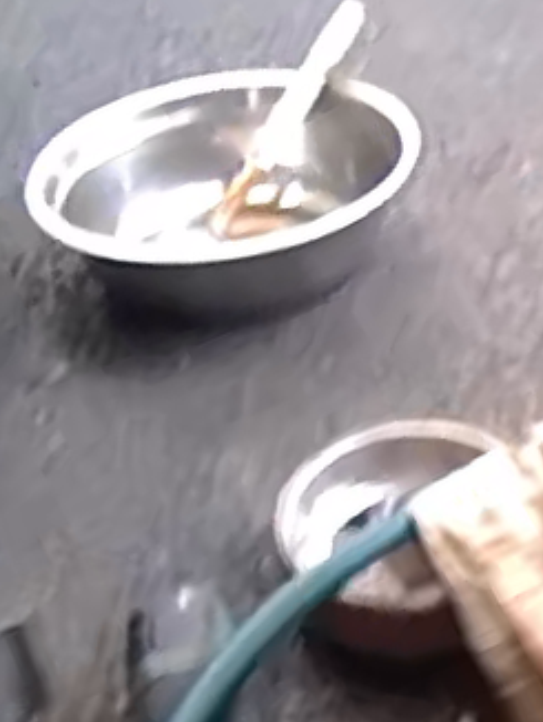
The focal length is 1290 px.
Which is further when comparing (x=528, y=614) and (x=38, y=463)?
(x=38, y=463)

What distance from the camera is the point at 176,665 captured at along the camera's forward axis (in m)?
0.538

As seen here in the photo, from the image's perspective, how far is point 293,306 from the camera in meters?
0.823

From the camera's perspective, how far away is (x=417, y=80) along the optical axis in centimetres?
110.9

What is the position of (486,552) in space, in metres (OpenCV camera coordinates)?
(0.091, 0.080, 0.549)

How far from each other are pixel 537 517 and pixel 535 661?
0.072m

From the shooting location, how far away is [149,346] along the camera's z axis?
2.663ft

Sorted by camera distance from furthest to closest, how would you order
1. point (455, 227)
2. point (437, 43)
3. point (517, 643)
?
point (437, 43), point (455, 227), point (517, 643)

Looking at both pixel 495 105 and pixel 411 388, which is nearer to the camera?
pixel 411 388

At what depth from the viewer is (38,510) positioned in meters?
0.711

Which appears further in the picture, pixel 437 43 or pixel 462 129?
pixel 437 43

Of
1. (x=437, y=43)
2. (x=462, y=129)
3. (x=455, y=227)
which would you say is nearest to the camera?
(x=455, y=227)

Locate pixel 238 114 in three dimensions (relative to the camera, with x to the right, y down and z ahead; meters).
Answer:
(-0.025, -0.183, 0.946)

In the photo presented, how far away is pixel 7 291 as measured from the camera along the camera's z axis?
894 mm

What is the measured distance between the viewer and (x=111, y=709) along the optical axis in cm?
59.3

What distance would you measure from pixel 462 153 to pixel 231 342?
10.98 inches

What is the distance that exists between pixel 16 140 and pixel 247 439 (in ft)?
1.579

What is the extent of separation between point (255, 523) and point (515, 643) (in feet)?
0.613

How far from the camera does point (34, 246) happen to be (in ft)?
3.034

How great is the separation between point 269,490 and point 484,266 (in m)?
0.241

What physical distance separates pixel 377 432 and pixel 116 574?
0.490ft

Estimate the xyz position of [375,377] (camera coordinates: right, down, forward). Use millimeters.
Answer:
(62, 9, 762)

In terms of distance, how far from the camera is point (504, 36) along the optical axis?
116.2 cm
